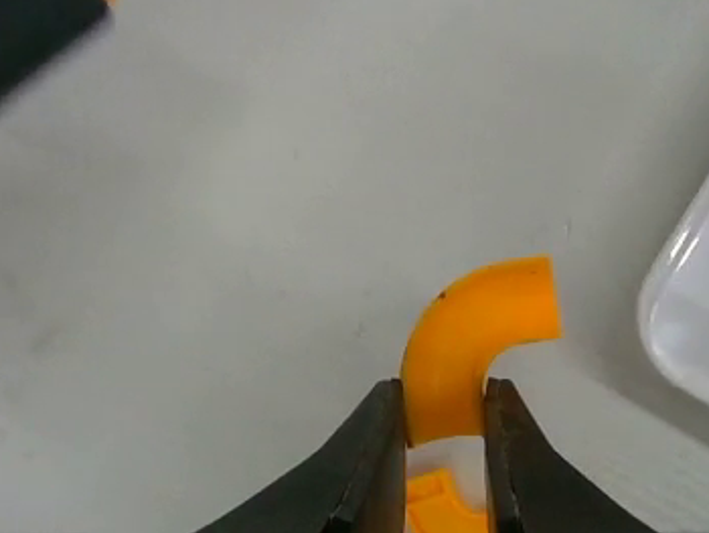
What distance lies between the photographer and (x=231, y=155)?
265 millimetres

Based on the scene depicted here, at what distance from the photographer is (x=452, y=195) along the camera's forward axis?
238 millimetres

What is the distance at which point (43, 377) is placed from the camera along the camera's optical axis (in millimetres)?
275

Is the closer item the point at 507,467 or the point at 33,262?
the point at 507,467

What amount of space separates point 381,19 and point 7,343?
162 mm

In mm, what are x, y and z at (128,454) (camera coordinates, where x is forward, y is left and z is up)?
(261, 70, -59)

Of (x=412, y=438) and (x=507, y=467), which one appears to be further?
(x=412, y=438)

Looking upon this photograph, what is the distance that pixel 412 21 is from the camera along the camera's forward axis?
9.90 inches

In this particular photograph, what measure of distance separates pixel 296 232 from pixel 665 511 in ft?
0.446

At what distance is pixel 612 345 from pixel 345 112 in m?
0.109

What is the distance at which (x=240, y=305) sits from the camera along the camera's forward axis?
256mm

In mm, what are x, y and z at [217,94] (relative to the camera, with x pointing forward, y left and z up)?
(270, 43, 55)

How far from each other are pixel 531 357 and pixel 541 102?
0.248 feet

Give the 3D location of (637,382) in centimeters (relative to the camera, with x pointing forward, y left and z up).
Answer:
(21.2, -7.8, -3.2)

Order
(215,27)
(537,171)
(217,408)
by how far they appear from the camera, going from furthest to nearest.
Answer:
1. (215,27)
2. (217,408)
3. (537,171)

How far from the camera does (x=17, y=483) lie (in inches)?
10.71

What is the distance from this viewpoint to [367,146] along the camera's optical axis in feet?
0.820

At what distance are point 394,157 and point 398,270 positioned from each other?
3.5cm

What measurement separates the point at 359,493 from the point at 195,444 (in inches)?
6.75

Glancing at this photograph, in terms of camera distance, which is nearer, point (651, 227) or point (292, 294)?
point (651, 227)

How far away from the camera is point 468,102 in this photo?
0.792ft

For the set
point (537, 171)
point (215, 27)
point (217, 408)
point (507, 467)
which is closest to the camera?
point (507, 467)

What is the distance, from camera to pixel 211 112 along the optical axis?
270 millimetres
